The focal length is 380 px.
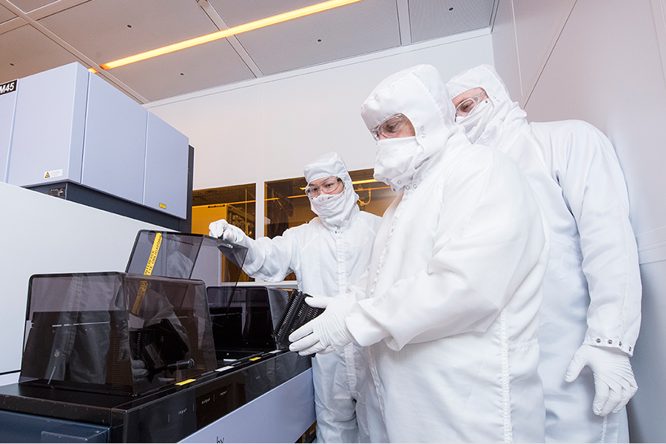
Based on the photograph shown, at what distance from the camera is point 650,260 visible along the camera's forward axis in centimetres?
96

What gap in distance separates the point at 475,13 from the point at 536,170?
1.95 meters

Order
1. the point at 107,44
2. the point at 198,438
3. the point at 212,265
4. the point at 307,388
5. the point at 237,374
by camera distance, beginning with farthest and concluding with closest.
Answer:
1. the point at 107,44
2. the point at 307,388
3. the point at 212,265
4. the point at 237,374
5. the point at 198,438

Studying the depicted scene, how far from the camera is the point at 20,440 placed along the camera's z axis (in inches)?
29.5

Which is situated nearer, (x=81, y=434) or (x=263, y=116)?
(x=81, y=434)

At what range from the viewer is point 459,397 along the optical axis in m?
0.82

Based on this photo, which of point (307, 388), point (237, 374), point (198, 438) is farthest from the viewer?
point (307, 388)

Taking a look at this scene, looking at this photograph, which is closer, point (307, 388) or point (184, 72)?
point (307, 388)

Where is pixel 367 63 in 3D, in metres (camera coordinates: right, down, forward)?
(0.27, -1.23, 2.97)

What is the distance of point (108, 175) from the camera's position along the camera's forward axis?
59.3 inches

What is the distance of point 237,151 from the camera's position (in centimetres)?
318

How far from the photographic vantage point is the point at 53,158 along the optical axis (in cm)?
137

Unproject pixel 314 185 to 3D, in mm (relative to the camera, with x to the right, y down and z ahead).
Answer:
(-95, -184, 1920)

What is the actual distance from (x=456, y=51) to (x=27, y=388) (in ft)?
9.78

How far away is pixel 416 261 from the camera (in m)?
0.93

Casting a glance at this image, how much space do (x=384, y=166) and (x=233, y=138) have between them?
2440 millimetres

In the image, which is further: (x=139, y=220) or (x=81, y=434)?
(x=139, y=220)

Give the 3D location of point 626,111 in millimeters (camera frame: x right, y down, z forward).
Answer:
(790, -298, 1030)

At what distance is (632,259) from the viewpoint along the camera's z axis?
96 cm

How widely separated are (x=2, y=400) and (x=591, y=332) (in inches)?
53.4

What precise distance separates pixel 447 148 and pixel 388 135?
17cm

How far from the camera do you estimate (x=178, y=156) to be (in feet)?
6.46

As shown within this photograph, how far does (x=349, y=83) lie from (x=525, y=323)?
2.51m
